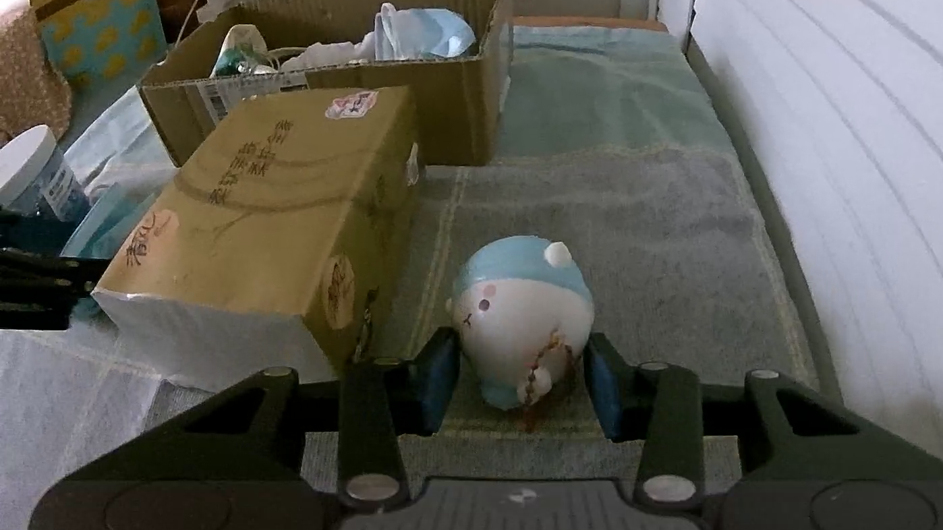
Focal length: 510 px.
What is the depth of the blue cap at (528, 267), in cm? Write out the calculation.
True size ≈ 3.3 cm
Opposite edges: (464, 264), (580, 270)
Size in the image = √((580 - 464)² + (270 - 264)²) = 116 px
Depth = focal length · true size / size in the image = 510 · 3.3 / 116 = 14.5 cm
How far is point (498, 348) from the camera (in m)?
0.129
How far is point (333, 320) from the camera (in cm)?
14.1
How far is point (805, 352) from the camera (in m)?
0.174
